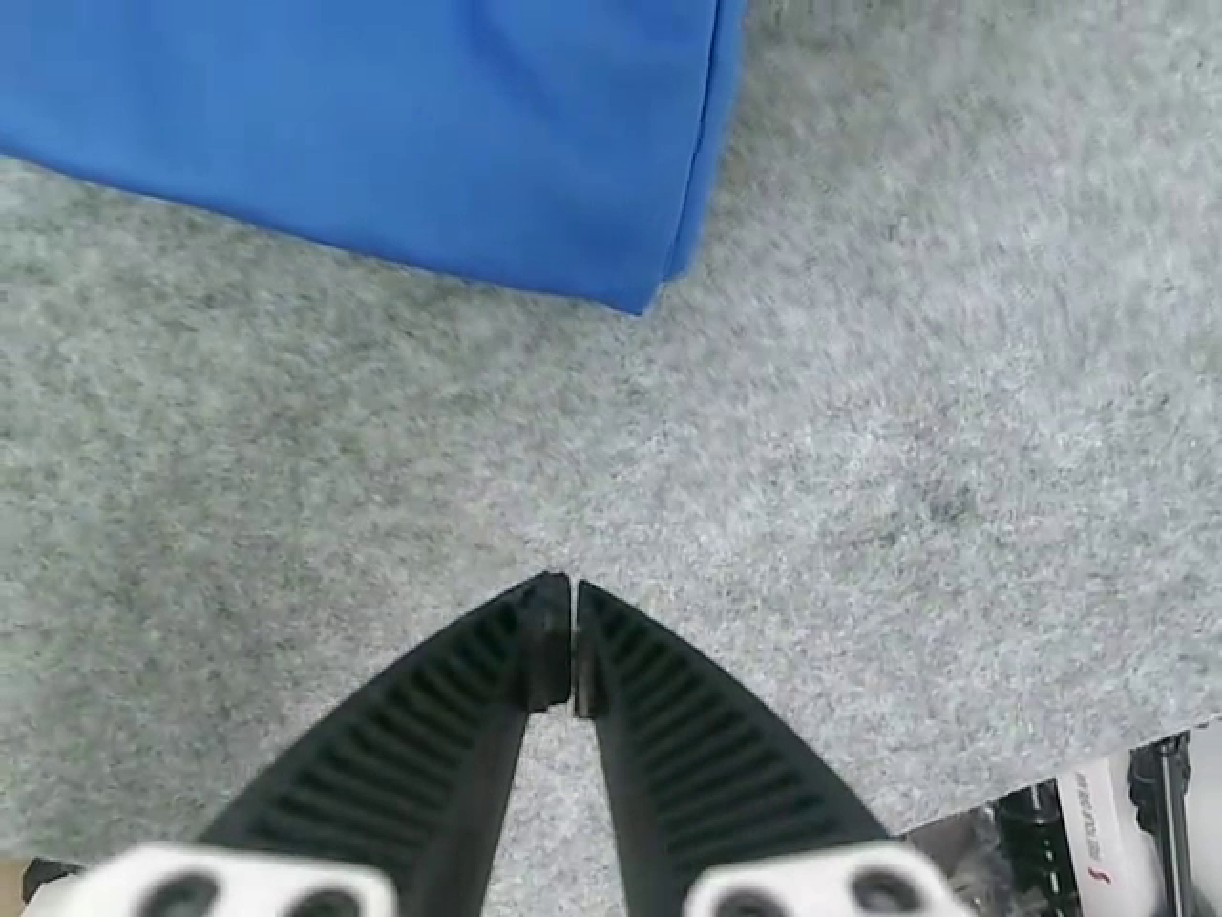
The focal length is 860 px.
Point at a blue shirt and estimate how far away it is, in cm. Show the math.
Location: (382, 115)
Opposite edges: (16, 157), (716, 157)
Span in pixels = 716 - 16 = 700 px
Real span ≈ 14.1 cm
Depth = focal length · real span / span in pixels = 860 · 14.1 / 700 = 17.3 cm
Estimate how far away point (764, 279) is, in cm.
21.7
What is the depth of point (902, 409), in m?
0.232
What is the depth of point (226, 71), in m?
0.169
